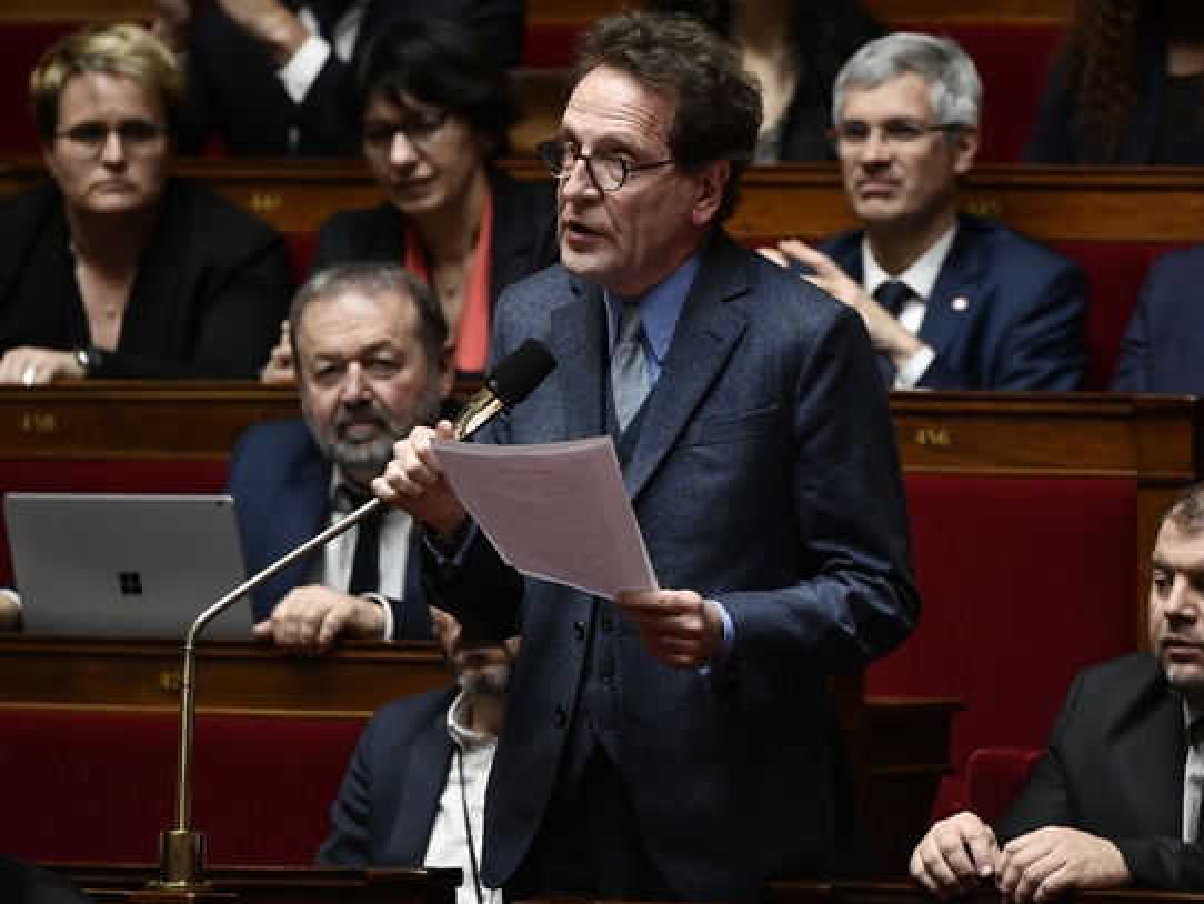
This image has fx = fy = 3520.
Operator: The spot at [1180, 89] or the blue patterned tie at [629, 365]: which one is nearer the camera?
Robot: the blue patterned tie at [629, 365]
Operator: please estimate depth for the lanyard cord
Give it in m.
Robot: ~3.77m
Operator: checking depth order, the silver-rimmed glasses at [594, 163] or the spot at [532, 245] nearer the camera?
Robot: the silver-rimmed glasses at [594, 163]
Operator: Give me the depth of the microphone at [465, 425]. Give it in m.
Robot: ~2.95m
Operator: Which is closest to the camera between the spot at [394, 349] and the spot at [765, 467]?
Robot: the spot at [765, 467]
